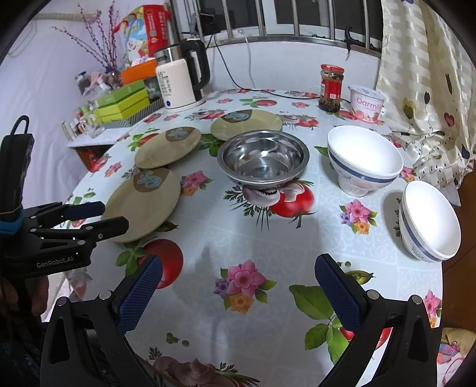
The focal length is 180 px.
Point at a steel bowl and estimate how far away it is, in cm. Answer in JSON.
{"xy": [258, 159], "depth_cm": 29.3}
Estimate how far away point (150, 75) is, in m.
0.568
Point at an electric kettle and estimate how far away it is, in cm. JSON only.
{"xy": [175, 70], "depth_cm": 42.7}
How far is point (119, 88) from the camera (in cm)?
53.3
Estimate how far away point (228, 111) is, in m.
0.462
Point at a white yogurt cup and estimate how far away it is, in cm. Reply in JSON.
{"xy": [366, 101], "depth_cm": 33.2}
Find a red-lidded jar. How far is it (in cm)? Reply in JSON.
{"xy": [333, 74], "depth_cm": 33.1}
